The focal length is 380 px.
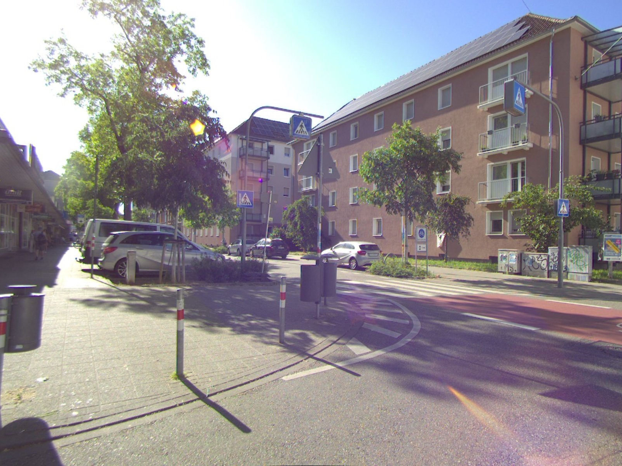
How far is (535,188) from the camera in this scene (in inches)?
664

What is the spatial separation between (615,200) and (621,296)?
534 inches

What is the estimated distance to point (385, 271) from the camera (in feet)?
56.3

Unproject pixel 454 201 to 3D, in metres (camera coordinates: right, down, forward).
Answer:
(8.21, -1.74, 21.90)

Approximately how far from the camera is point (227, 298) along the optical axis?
27.5 ft

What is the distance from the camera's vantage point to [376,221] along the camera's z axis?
32214mm

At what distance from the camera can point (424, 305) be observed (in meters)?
8.26

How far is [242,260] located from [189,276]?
180 cm

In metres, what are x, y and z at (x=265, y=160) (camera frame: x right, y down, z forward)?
(-6.45, -9.96, 54.42)

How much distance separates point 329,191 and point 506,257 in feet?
71.3

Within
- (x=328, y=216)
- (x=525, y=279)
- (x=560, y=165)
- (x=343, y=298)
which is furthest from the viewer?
(x=328, y=216)

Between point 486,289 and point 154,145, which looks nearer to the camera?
point 154,145

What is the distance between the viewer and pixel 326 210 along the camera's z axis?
3767cm

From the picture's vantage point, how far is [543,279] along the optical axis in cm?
1475

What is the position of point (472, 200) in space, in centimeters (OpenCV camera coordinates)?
(1006, -194, 2383)

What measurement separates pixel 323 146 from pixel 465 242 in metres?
19.7

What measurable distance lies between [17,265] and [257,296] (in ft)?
35.5

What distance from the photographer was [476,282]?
13.7 m

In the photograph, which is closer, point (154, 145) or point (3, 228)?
point (154, 145)

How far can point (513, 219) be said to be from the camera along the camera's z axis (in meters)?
17.8

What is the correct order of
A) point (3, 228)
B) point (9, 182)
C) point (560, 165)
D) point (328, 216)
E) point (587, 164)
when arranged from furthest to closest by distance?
point (328, 216)
point (3, 228)
point (587, 164)
point (560, 165)
point (9, 182)

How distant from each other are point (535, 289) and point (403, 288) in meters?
4.65
